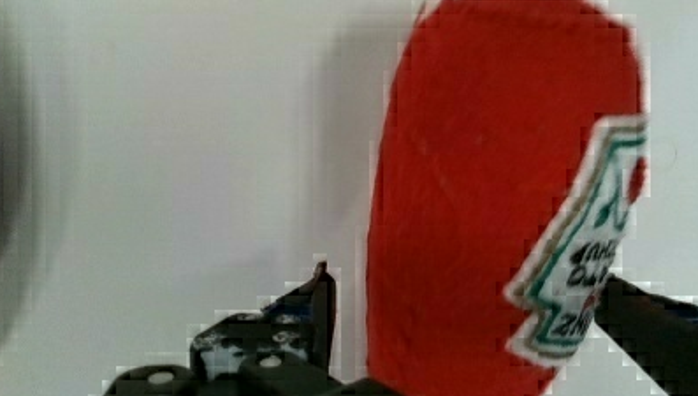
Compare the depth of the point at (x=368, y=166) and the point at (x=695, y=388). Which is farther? The point at (x=368, y=166).
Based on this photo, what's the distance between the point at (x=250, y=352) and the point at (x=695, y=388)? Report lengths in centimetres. 9.9 centimetres.
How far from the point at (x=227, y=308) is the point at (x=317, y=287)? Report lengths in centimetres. 5.0 centimetres.
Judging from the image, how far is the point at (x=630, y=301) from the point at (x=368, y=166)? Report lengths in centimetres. 8.5 centimetres.
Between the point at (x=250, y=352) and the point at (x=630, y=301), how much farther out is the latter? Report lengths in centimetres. 4.0 centimetres.
